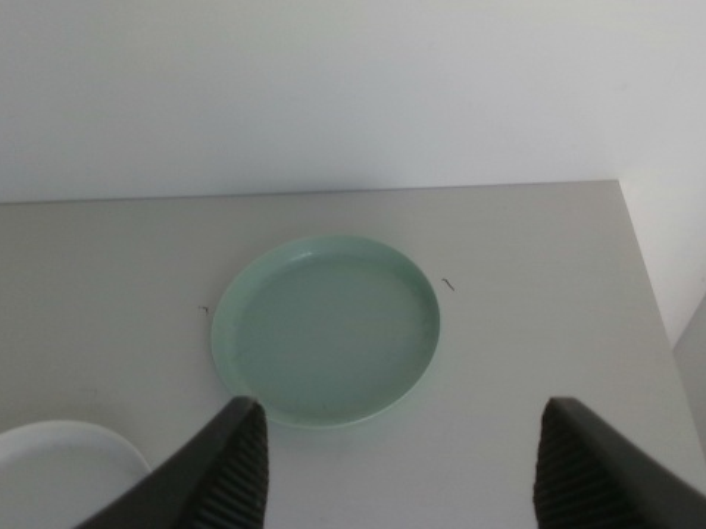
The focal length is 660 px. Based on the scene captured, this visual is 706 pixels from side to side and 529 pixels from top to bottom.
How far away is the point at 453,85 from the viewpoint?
21.77 inches

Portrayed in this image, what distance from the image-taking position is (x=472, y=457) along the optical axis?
1.560 ft

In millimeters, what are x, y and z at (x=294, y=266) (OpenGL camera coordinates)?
(-51, -2, -589)

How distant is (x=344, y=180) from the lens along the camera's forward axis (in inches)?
25.51

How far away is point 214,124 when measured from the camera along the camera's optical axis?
59.7 centimetres

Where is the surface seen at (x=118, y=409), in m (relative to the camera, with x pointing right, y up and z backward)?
(-0.185, -0.114, -0.531)

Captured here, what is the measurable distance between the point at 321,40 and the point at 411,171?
16.3 centimetres

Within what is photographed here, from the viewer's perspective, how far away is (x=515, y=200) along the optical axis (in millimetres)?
620

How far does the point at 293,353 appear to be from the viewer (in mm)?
539

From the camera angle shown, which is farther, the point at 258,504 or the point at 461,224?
the point at 461,224

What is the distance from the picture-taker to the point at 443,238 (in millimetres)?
599

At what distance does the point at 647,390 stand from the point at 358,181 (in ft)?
1.042

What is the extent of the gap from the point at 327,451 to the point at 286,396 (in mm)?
56

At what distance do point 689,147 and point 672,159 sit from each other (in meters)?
0.018

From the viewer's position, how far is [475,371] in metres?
0.517

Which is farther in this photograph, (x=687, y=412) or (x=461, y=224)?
(x=461, y=224)

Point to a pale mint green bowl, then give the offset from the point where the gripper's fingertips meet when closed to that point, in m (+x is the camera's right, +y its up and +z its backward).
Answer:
(325, 331), offset (-0.032, -0.024, -0.430)
